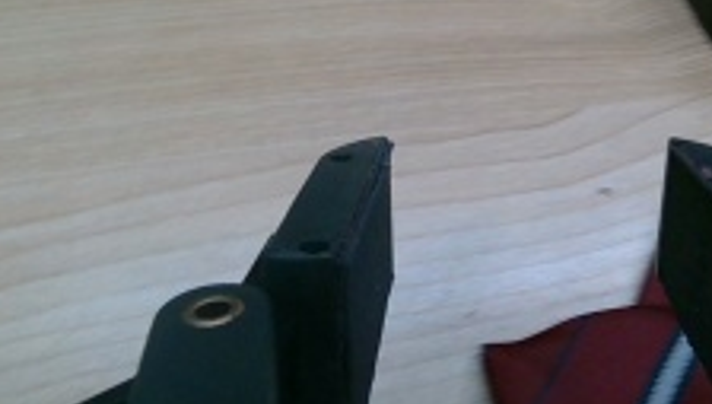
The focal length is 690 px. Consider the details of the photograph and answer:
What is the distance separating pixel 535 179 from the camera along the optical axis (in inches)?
6.52

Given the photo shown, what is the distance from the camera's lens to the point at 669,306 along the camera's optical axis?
143mm

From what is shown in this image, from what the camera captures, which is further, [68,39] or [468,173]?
[68,39]

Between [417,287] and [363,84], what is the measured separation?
60 mm

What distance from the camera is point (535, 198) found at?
163mm

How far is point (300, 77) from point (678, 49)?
10.7 cm

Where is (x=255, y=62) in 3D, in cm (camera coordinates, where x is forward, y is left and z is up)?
(19.0, 2.6, 3.8)

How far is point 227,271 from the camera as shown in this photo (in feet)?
0.520

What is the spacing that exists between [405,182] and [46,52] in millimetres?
104

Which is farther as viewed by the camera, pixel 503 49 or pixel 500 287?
pixel 503 49

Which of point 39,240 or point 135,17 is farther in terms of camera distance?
point 135,17

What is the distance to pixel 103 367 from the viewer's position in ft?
0.490

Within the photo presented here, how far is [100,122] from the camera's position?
0.597ft

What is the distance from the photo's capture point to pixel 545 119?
17.5 cm

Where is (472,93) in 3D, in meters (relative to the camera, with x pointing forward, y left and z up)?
(0.180, -0.031, 0.029)

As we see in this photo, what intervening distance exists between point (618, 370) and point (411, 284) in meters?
0.047

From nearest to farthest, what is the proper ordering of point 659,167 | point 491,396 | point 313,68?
1. point 491,396
2. point 659,167
3. point 313,68

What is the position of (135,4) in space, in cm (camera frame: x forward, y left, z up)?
(20.3, 6.2, 5.6)

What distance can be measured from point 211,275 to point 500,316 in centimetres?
6.4

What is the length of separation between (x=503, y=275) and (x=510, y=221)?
0.014 meters

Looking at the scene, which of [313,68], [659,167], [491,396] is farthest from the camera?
[313,68]

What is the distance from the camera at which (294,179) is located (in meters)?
0.170

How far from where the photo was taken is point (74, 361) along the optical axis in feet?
0.493
